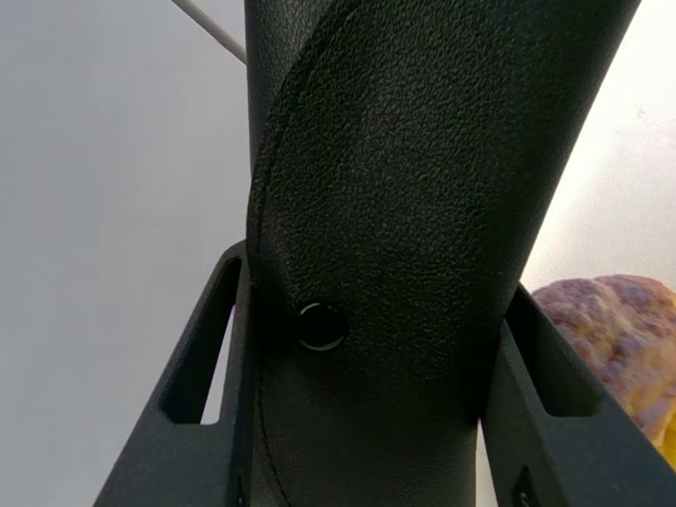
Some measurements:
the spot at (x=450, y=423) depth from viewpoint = 9.8 cm
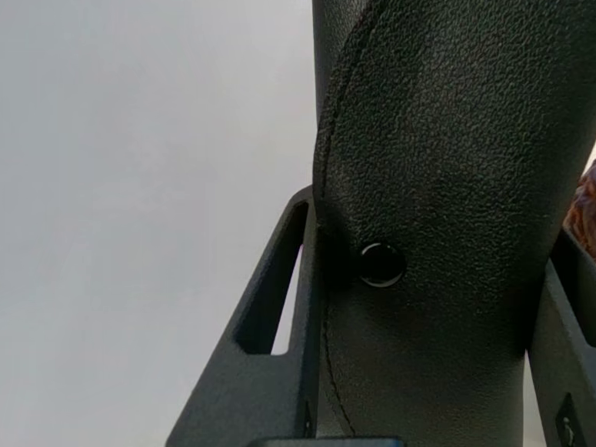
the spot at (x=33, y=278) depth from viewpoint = 24.0 cm
